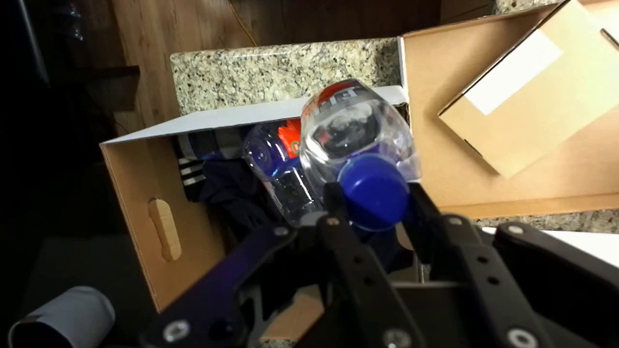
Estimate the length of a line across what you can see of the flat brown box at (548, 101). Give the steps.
Actual size ≈ 16.6 cm
Opposite edges: (505, 53), (576, 132)
Size in the image = sqrt((576 - 505)^2 + (132 - 53)^2) = 106 px
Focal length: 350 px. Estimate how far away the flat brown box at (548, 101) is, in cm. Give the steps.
Distance = focal length * actual size / size in the image = 350 * 16.6 / 106 = 54.8 cm
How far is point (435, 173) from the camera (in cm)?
65.1
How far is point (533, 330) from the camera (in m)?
0.071
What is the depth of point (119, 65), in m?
1.618
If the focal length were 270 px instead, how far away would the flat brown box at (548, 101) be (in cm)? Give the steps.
Distance = focal length * actual size / size in the image = 270 * 16.6 / 106 = 42.3 cm
